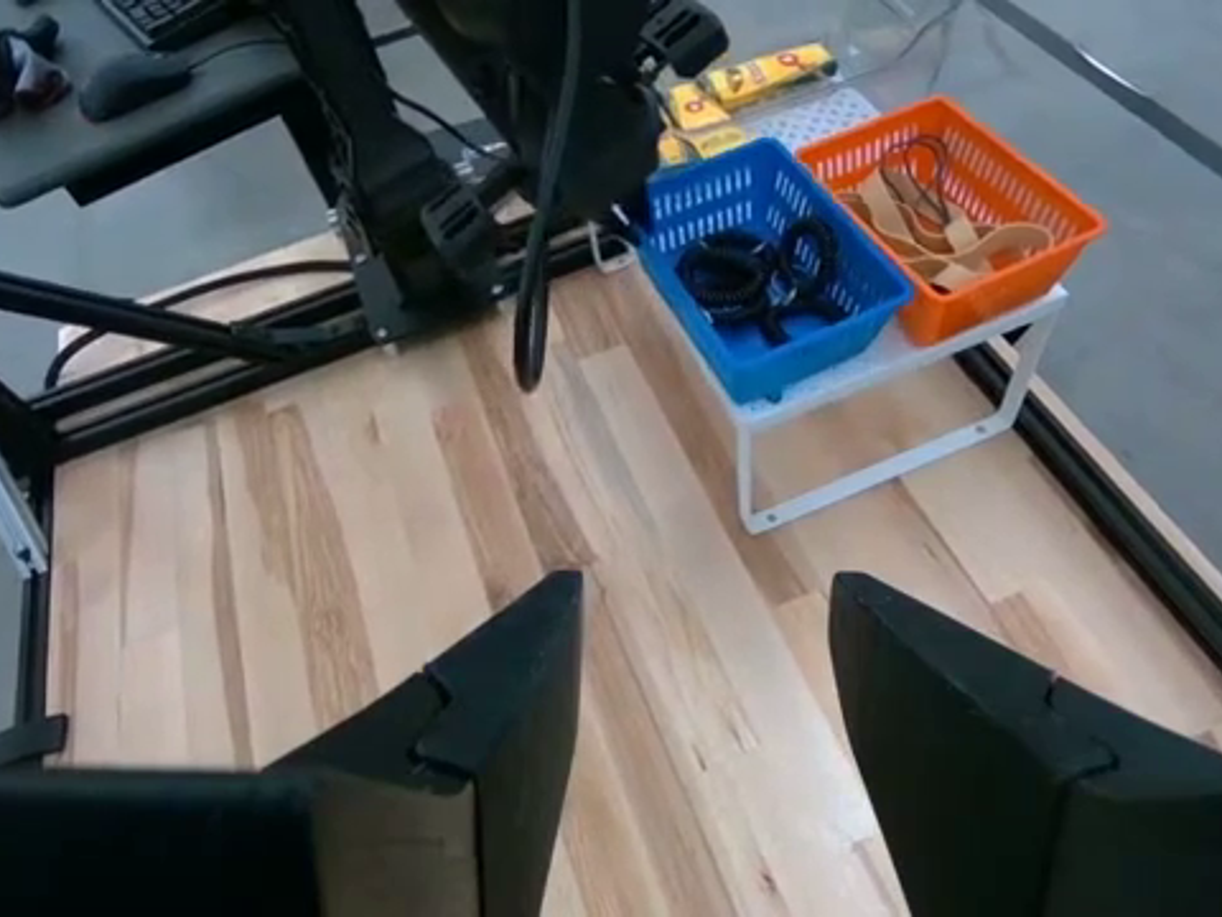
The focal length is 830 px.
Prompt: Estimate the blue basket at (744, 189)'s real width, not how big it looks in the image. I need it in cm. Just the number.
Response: 11.5

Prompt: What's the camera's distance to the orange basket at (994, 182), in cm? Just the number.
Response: 50.9

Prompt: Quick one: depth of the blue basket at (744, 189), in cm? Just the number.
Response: 52.2

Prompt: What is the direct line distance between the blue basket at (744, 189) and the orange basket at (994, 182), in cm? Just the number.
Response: 15.4

